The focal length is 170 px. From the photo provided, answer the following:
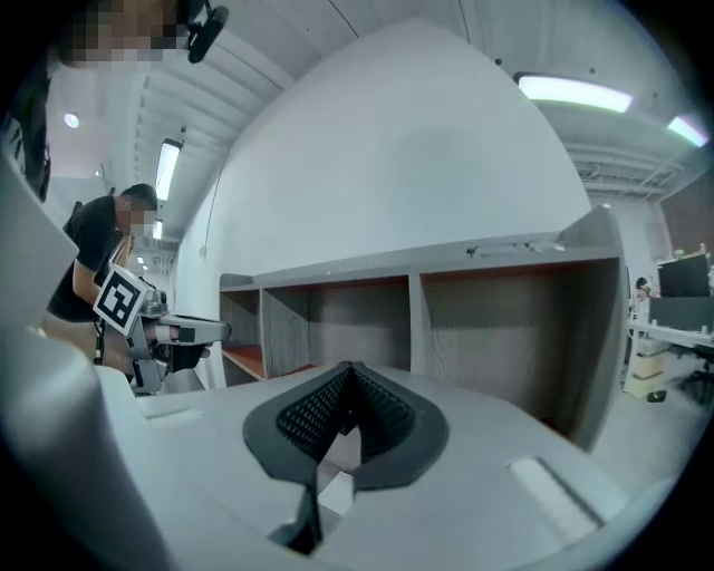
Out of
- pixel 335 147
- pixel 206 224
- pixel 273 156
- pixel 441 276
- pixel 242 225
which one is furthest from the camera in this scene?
pixel 206 224

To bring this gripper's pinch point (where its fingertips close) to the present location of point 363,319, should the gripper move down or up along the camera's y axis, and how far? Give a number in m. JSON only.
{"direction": "down", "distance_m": 0.027}

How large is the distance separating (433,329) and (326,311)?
0.802 ft

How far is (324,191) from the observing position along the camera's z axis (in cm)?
42.4

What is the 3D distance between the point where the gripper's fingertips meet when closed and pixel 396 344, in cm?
23.2

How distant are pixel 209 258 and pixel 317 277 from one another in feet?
4.227

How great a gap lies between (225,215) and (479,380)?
1352 mm

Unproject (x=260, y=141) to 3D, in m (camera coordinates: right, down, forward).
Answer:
(-0.570, -0.844, 0.754)

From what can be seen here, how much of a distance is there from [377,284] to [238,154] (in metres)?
1.545

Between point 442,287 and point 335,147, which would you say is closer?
point 442,287

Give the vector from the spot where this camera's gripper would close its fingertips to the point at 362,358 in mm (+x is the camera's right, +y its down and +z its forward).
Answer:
(21, 113, 240)

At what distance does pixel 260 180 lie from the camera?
25.55 inches

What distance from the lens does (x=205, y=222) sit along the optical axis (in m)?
1.232

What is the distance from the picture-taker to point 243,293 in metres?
0.554

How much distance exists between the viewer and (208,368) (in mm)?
1068

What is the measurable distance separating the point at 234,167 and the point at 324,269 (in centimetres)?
128.2

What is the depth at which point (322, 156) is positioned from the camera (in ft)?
1.445

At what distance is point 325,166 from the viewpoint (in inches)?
16.97

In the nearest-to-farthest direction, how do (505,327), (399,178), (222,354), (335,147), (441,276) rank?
(441,276), (505,327), (399,178), (335,147), (222,354)

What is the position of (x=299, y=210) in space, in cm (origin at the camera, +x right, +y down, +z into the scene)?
(-16.9, -21.6, 47.3)

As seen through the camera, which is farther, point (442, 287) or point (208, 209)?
point (208, 209)

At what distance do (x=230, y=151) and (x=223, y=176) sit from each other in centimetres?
40.7

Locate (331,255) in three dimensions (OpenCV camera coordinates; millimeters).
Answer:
(-57, -62, 396)

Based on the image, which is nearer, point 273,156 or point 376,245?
point 376,245

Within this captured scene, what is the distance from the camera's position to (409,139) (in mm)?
305

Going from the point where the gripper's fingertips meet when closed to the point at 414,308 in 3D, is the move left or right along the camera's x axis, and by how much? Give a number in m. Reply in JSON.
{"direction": "right", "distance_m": 0.071}

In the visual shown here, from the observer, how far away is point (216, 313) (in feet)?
2.756
